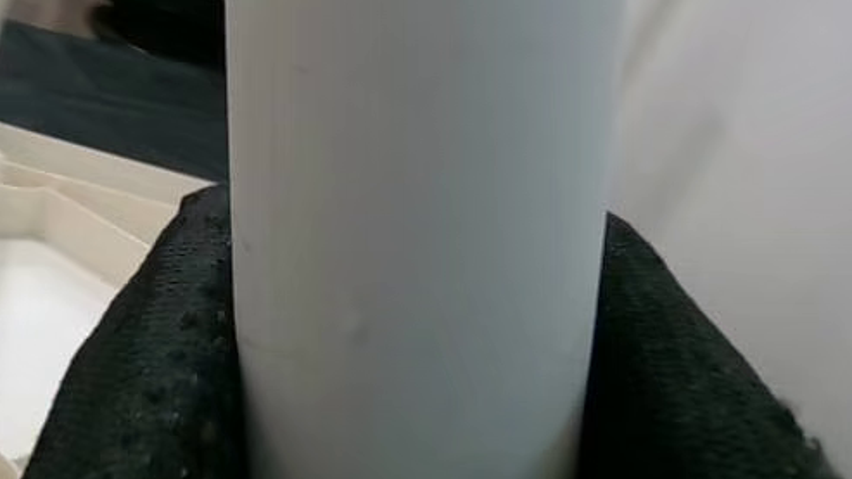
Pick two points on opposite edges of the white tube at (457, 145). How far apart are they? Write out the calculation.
Real size ~ 3.2 cm
Edges: (232, 145), (607, 145)
Size in pixels = 607 - 232 = 375 px
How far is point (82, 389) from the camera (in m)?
0.06
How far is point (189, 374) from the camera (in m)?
0.06
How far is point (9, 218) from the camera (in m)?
0.38
